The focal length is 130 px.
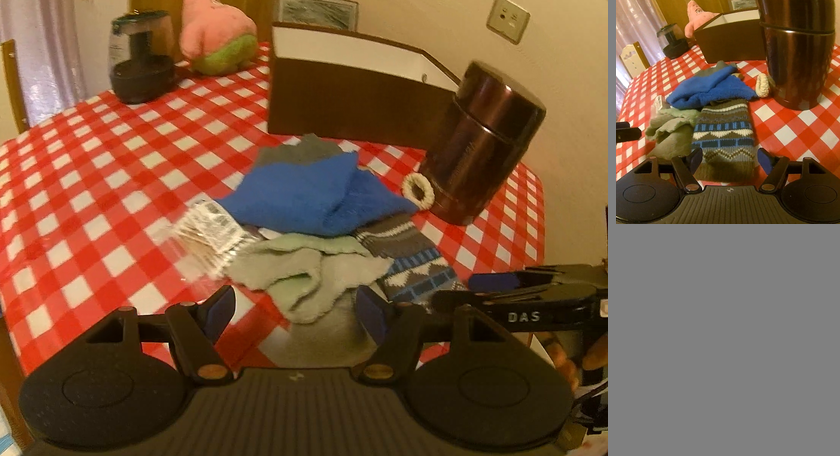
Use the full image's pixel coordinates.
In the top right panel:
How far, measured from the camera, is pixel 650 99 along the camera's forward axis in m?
0.372

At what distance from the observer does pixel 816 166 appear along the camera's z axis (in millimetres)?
67

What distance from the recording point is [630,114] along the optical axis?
1.190 feet

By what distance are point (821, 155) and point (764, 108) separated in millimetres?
128

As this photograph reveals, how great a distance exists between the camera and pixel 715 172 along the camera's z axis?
16.1 centimetres

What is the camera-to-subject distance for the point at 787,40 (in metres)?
0.125

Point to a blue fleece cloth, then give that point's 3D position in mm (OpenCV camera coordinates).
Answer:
[711, 89], at (-33, -45, 257)

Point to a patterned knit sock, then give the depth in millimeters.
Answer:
(725, 136), 184 millimeters

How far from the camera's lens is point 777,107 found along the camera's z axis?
8.72 inches

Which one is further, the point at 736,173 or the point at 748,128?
the point at 748,128

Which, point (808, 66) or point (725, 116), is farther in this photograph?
point (725, 116)

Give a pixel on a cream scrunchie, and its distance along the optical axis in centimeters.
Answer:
[763,84], 22.2 centimeters

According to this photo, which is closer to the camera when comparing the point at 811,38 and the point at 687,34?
the point at 811,38

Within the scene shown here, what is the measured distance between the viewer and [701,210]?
40 millimetres

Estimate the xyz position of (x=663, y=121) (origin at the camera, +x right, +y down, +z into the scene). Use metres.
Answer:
(-0.120, 0.017, 0.219)

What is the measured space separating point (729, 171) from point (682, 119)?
0.115 m

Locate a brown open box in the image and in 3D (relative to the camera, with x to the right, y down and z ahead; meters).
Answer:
(730, 44), at (0.007, -0.176, 0.308)

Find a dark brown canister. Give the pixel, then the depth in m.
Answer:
(797, 51), 0.129 m

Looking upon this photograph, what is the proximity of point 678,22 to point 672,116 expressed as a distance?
1.865 feet

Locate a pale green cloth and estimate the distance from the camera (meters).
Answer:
(670, 131), 0.192 meters

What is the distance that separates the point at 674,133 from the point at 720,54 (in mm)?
257

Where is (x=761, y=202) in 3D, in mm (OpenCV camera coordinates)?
(14, 38, 44)

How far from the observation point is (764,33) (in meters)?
0.153
